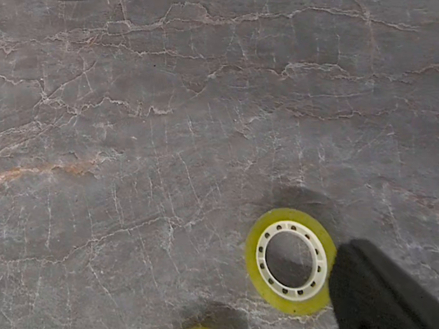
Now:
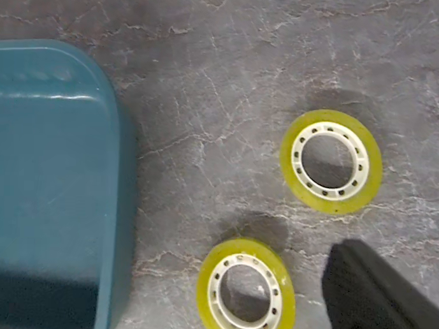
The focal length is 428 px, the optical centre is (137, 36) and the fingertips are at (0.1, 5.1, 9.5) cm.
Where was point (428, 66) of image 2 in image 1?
[384, 176]
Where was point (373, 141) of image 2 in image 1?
[332, 244]
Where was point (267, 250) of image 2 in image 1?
out of view
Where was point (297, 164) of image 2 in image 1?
[260, 259]
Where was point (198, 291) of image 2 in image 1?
out of view
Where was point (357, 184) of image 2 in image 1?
[315, 285]
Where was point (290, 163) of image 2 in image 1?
[254, 257]
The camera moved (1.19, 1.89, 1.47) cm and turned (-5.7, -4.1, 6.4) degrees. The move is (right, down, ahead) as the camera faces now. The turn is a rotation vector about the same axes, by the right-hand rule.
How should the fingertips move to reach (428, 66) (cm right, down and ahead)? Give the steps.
Same point in image 1: (384, 176)
Lens distortion: small, but non-square pixels can throw off triangulation
Depth by eye: about 23.1 cm
Right of the camera = (x - centre x) * depth / focal length = (428 - 137) * 23.1 / 428 = 15.7 cm
Down from the camera = (y - centre y) * depth / focal length = (66 - 36) * 23.1 / 428 = 1.6 cm
From the fingertips = (right, down, depth) - fingertips = (15.7, 1.6, 23.1) - (0.1, 5.1, 9.5) = (15.6, -3.5, 13.6) cm
If I closed now, would that point be between the fingertips? no
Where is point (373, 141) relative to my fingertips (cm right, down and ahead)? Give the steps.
Same point in image 1: (332, 244)
Lens distortion: small, but non-square pixels can throw off triangulation
Depth by eye: about 21.4 cm
Right of the camera: about 11.8 cm
Down from the camera: about 4.9 cm
From the fingertips = (right, down, depth) - fingertips = (11.8, 4.9, 21.4) - (0.1, 5.1, 9.5) = (11.7, -0.2, 11.9) cm
If I closed now, would that point be between the fingertips? no
